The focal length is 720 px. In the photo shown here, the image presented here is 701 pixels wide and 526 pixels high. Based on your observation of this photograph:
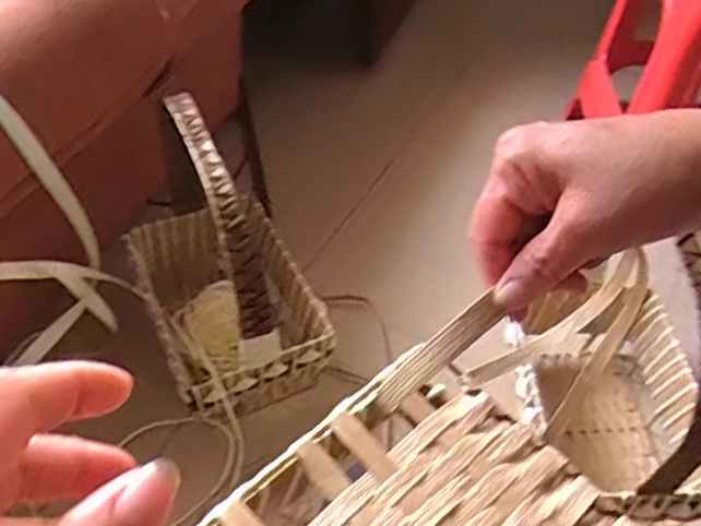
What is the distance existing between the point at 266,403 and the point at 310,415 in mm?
72

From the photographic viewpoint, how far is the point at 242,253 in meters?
0.870

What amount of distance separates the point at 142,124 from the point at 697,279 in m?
0.827

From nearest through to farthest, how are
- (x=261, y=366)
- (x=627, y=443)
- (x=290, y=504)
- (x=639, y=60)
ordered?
(x=290, y=504) < (x=261, y=366) < (x=627, y=443) < (x=639, y=60)

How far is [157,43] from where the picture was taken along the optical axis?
1.071 m

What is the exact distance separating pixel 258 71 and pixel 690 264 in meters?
1.503

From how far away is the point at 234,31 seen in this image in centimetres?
146.3

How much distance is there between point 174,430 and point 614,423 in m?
0.691

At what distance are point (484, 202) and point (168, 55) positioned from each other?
89.6 centimetres

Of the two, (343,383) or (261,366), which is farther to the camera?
(343,383)

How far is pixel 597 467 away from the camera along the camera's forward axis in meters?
1.101

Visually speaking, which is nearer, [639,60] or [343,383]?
[343,383]

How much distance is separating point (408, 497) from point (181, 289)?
94.5 centimetres

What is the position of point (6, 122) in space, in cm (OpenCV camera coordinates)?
(-39.4, -16.1, 82.1)

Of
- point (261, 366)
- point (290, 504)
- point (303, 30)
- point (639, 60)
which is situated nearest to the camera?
point (290, 504)

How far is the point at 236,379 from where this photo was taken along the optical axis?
1.014m

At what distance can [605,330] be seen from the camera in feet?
3.936

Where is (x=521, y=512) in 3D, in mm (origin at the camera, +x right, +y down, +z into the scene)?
(89, 130, 373)

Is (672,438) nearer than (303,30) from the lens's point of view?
Yes

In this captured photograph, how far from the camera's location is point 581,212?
0.297 metres

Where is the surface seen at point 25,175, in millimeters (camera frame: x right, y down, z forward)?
(-390, -106, 861)

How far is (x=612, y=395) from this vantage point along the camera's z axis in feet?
3.845

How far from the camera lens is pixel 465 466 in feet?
1.266
